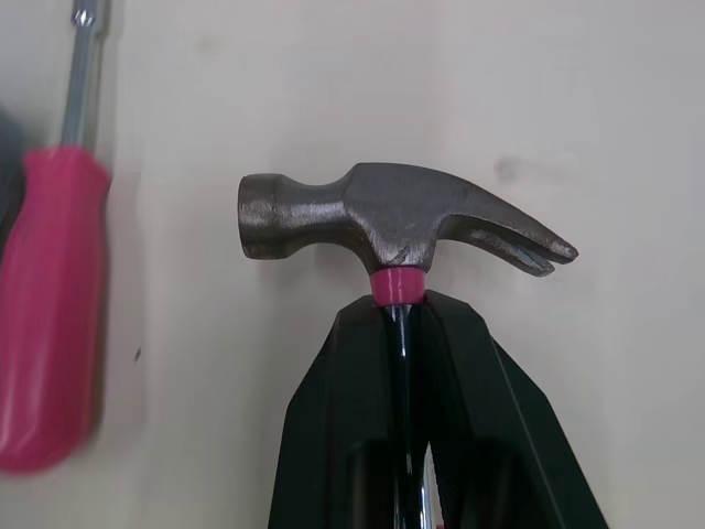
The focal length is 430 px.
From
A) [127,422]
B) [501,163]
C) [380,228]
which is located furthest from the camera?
[501,163]

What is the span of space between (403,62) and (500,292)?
0.084 metres

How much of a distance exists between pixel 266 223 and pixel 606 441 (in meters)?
0.101

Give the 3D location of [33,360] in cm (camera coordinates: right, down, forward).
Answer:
(-8.0, 2.3, 10.6)

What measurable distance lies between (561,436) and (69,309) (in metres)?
0.118

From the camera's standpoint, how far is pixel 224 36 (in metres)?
0.150

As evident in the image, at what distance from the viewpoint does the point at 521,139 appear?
0.136 m

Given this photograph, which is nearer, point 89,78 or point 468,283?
point 468,283

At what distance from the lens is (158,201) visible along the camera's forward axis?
5.20 inches

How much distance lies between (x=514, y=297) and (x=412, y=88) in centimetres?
7.5

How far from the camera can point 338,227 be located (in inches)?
3.67

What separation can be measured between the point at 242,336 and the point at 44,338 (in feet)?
0.160

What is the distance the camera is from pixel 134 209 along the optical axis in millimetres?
132

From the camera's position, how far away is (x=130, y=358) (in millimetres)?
118

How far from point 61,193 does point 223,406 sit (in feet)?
0.249

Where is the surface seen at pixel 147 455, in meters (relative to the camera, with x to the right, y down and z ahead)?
(-0.054, 0.049, 0.111)

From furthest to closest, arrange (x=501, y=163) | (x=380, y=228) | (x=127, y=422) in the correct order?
1. (x=501, y=163)
2. (x=127, y=422)
3. (x=380, y=228)

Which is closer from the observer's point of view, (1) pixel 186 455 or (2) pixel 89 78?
(1) pixel 186 455

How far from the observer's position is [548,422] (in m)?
0.062

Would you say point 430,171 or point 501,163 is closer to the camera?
point 430,171

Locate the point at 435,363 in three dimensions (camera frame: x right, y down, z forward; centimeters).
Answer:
(1.4, 1.7, 7.5)

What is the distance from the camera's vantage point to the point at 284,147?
136mm

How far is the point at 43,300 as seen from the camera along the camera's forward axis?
0.360 ft
